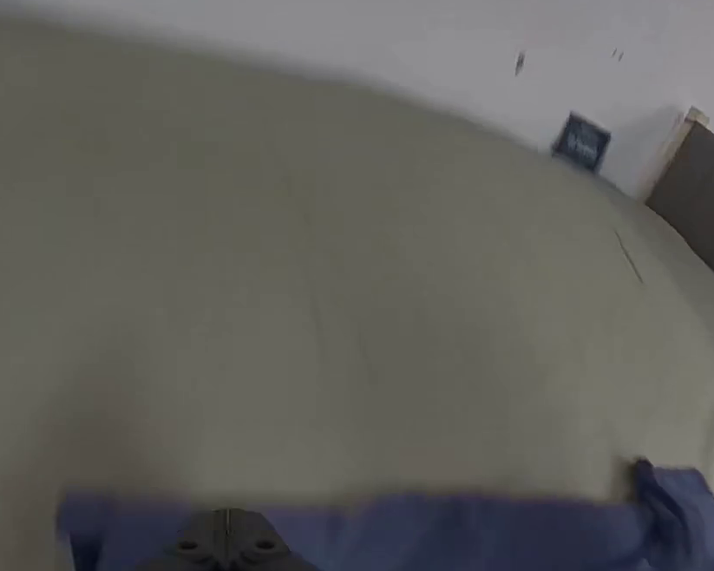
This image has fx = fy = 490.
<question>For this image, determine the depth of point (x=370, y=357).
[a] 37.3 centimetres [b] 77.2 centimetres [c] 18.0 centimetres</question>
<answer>a</answer>
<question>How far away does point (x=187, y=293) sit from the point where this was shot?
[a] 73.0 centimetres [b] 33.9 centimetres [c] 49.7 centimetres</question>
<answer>b</answer>
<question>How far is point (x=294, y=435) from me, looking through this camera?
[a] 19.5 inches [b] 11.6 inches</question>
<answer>b</answer>
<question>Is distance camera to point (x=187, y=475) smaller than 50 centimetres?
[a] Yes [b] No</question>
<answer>a</answer>
